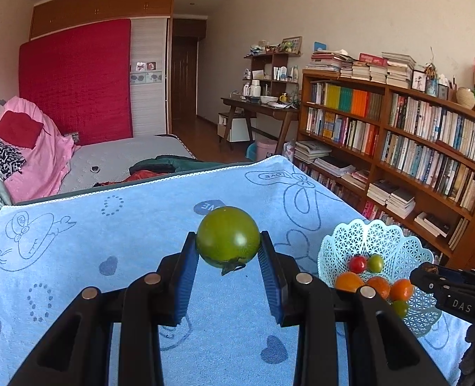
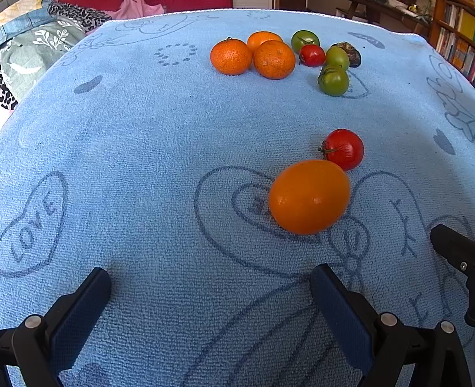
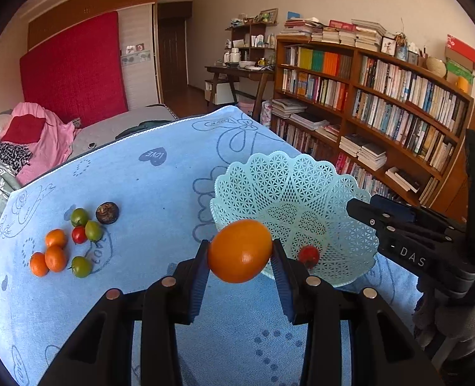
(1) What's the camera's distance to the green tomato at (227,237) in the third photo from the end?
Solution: 0.10 m
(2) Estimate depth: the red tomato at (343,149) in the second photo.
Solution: 0.14 m
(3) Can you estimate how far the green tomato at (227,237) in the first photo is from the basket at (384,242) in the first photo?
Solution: 0.32 m
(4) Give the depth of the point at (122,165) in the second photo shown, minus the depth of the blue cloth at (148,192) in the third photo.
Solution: -0.16 m
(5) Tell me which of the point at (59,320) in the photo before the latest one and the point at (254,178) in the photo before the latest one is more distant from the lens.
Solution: the point at (254,178) in the photo before the latest one
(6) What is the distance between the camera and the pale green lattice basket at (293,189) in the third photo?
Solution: 0.29 m
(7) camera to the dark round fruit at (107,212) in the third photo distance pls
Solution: 0.25 m
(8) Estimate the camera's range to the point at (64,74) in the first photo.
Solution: 1.82 m
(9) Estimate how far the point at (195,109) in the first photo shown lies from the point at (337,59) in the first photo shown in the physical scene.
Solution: 4.54 m
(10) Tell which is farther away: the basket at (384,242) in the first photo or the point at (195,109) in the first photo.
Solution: the point at (195,109) in the first photo
